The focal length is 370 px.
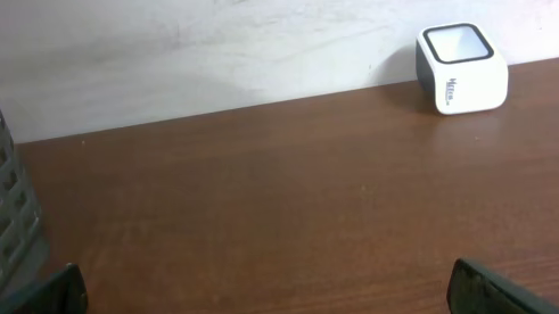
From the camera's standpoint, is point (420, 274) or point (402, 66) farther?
point (402, 66)

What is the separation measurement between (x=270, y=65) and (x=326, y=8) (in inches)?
4.90

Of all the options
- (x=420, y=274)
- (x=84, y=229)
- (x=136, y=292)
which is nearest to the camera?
(x=420, y=274)

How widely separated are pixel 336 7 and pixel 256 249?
1.303 feet

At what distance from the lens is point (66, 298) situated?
0.085 m

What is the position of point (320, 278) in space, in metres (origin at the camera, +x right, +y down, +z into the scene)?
(0.034, 0.100, 0.309)

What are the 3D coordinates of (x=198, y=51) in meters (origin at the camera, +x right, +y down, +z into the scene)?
(-0.132, -0.172, 0.596)

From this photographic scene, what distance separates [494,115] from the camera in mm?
487

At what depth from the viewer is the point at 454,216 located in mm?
346

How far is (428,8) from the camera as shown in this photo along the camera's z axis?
0.565 m

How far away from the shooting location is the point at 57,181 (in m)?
0.518

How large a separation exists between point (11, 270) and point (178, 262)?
0.142 meters

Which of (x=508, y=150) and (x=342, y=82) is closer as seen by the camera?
(x=508, y=150)

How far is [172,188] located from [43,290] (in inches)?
15.35

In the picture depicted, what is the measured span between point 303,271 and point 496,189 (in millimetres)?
210

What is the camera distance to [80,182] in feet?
1.667

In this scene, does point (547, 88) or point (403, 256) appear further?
point (547, 88)

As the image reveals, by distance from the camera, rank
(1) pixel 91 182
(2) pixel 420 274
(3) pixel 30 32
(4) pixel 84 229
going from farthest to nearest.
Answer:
(3) pixel 30 32, (1) pixel 91 182, (4) pixel 84 229, (2) pixel 420 274

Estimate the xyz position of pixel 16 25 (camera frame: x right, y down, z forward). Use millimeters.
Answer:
(-419, -210, 569)

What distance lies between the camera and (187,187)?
45.5cm

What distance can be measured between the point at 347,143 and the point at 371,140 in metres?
0.031

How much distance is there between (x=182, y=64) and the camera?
60.6 centimetres

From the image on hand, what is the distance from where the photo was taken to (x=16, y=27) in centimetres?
57.1
